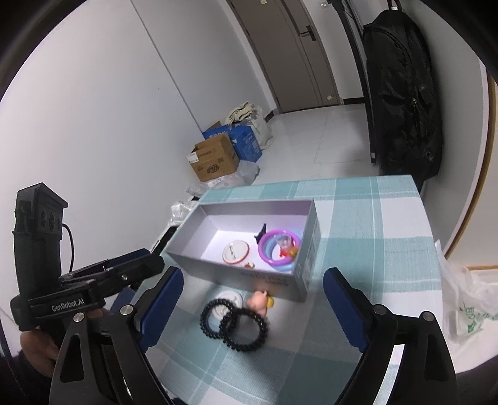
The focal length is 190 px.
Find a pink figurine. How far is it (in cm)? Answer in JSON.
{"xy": [260, 301], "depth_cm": 18.8}
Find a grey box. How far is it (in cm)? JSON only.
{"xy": [196, 246], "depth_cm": 29.2}
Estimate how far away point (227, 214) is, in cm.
28.9
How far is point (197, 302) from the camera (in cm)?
23.5
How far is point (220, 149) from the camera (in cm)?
108.6
